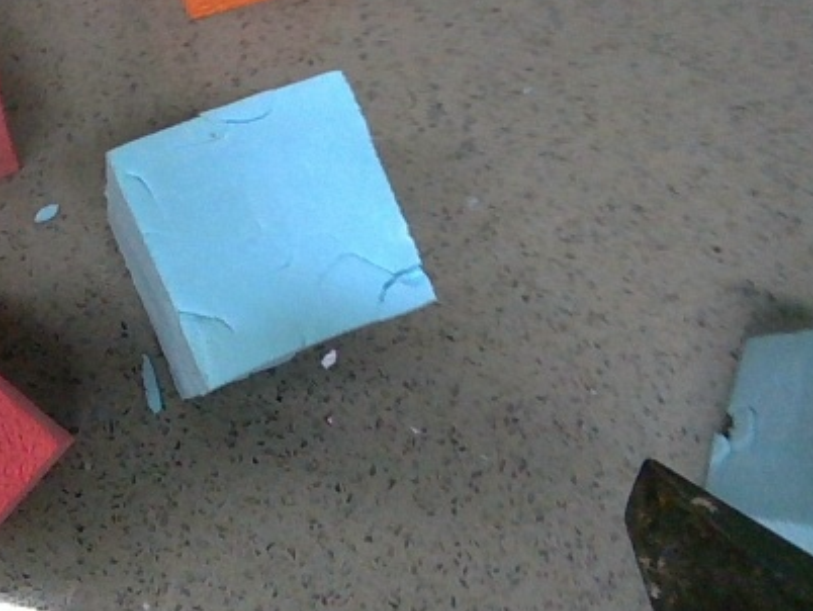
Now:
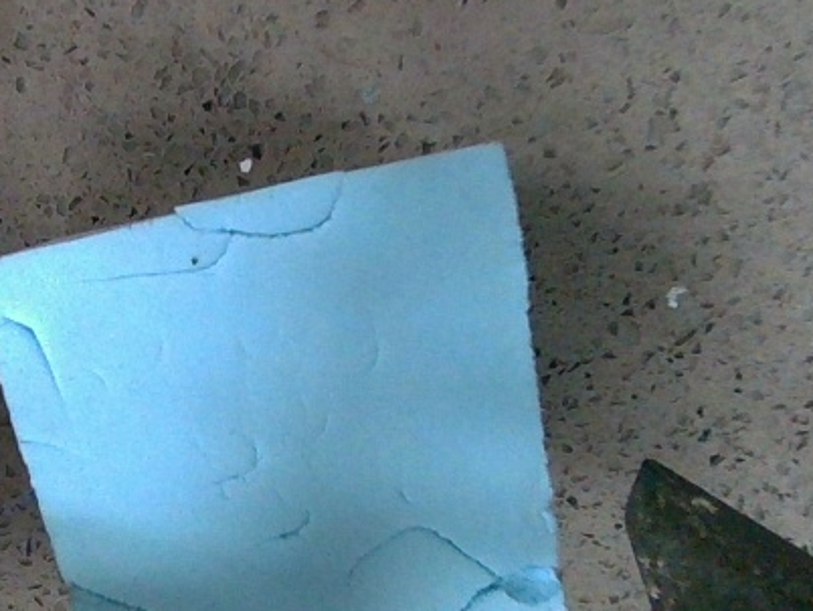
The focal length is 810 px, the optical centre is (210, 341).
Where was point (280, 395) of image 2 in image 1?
[265, 195]
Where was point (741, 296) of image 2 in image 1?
[508, 199]
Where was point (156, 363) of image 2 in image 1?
[202, 187]
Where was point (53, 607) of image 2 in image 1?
[133, 468]
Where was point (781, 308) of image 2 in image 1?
[533, 202]
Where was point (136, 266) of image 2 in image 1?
[185, 141]
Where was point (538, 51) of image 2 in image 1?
[357, 83]
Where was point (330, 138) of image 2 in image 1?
hidden
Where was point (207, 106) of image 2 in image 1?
hidden
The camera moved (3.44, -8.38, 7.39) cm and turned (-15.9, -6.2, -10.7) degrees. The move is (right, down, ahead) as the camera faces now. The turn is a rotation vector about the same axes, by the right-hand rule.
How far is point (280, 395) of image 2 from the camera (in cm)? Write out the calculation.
Match in image 1: (265, 195)
Lens distortion: small
With the camera's turn undone = (265, 195) rotated by (15.9, 6.2, 10.7) degrees = (415, -36)
Shift in y = -36 - 395 = -431 px
Pixels from centre = -36 - 341 = -377 px
Depth = (focal length * move down - pixels from centre * move ahead) / shift = (810 * (-8.38) - (-377) * 7.39) / (-431) = (-6787.8 - (-2786.03)) / (-431) = -4001.77 / (-431) = 9.3 cm
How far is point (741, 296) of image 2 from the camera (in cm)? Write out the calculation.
Match in image 1: (508, 199)
Lens distortion: small
With the camera's turn undone = (508, 199) rotated by (15.9, 6.2, 10.7) degrees = (691, 13)
Shift in y = 13 - 296 = -283 px
Pixels from centre = 13 - 341 = -328 px
Depth = (focal length * move down - pixels from centre * move ahead) / shift = (810 * (-8.38) - (-328) * 7.39) / (-283) = (-6787.8 - (-2423.92)) / (-283) = -4363.88 / (-283) = 15.4 cm
